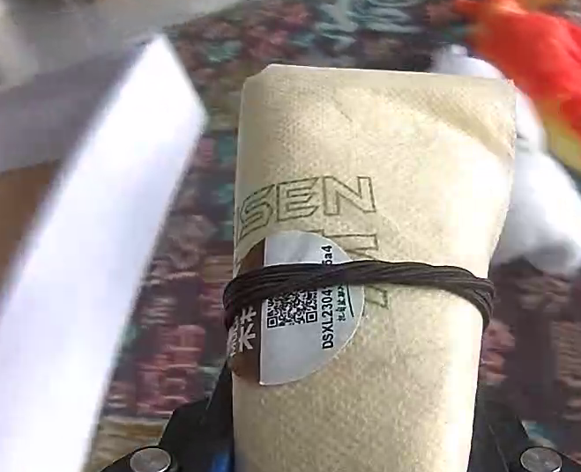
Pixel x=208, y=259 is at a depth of 378 millimetres.
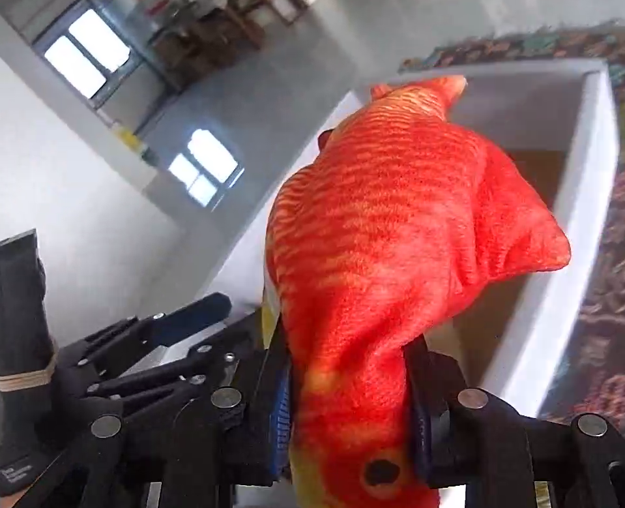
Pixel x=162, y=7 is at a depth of 4038 millimetres.
